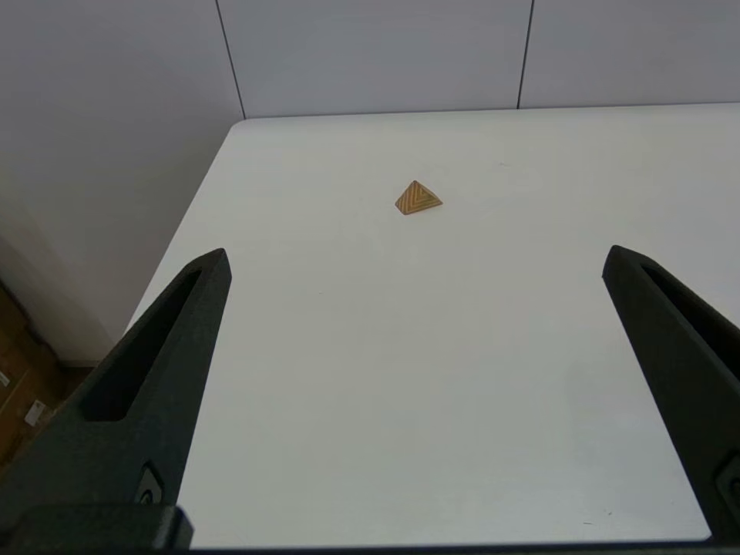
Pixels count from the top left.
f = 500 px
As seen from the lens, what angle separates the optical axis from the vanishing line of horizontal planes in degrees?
43 deg.

